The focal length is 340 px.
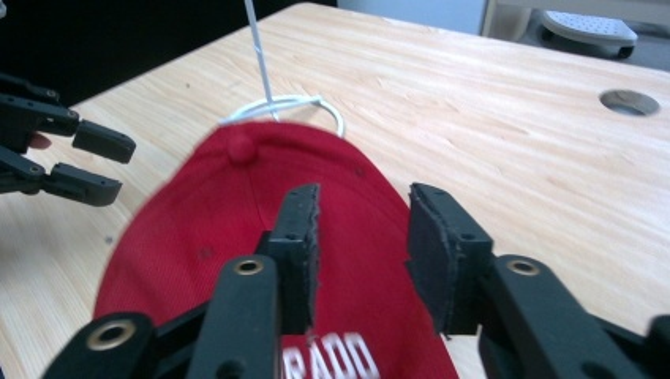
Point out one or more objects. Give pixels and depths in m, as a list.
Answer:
- cap (237, 229): 0.231 m

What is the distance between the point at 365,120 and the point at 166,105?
0.837 feet

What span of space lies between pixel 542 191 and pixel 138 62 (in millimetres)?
1501

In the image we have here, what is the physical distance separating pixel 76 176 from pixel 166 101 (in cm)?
24.4

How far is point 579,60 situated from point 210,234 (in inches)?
18.10

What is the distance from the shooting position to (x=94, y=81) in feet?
4.140

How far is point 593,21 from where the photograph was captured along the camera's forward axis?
4.917 feet

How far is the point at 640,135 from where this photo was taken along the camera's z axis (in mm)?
311

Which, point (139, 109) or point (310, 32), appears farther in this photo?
point (310, 32)

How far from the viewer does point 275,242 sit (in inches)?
2.88

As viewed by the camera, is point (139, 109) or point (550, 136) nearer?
point (550, 136)

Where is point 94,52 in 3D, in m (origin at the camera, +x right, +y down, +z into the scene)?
(-0.859, -0.488, 1.217)

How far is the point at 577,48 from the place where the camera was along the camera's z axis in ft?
5.073

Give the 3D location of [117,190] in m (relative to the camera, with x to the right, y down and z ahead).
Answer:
(-0.153, 0.001, 0.241)

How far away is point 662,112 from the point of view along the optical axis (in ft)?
1.082

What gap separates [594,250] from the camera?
0.768 feet

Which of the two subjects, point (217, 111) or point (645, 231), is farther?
point (217, 111)

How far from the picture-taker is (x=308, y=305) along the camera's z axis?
0.077 meters
